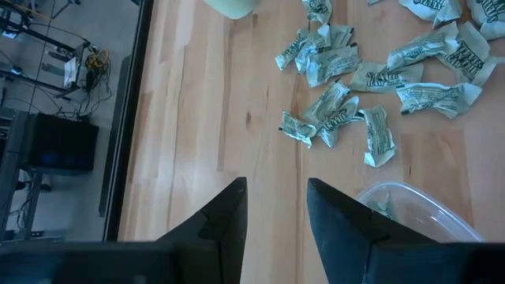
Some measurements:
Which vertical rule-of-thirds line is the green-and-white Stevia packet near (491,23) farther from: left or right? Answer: left
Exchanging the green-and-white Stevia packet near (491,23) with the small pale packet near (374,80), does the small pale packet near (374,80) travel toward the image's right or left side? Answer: right
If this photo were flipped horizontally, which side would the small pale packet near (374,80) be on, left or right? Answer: left
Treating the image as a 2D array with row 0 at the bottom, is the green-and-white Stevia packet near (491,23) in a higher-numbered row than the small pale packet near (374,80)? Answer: yes
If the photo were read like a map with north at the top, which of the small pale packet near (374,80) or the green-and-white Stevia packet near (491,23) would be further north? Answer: the green-and-white Stevia packet
